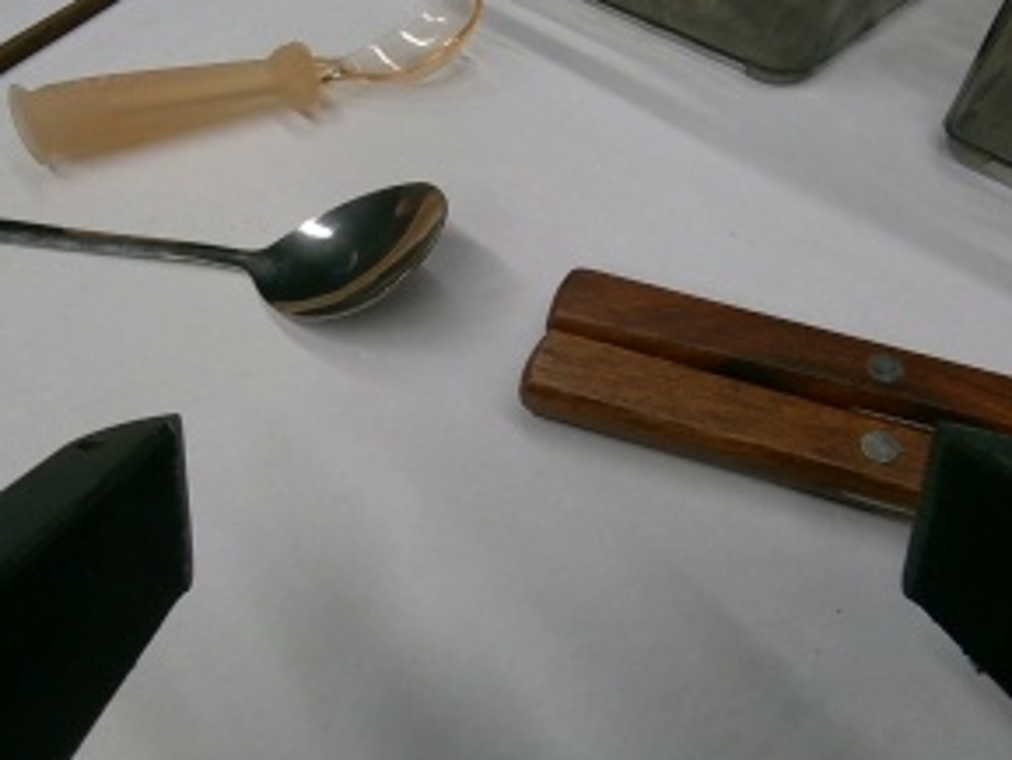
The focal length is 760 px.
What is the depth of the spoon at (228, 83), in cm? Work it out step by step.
Real span ~ 12.4 cm
Edges: (18, 129), (473, 30)
Span in pixels = sqrt((473 - 18)**2 + (129 - 30)**2) = 466 px
Distance = focal length * real span / span in pixels = 760 * 12.4 / 466 = 20.2 cm
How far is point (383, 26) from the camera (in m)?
0.235
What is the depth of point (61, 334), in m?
0.169
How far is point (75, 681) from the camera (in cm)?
6.5
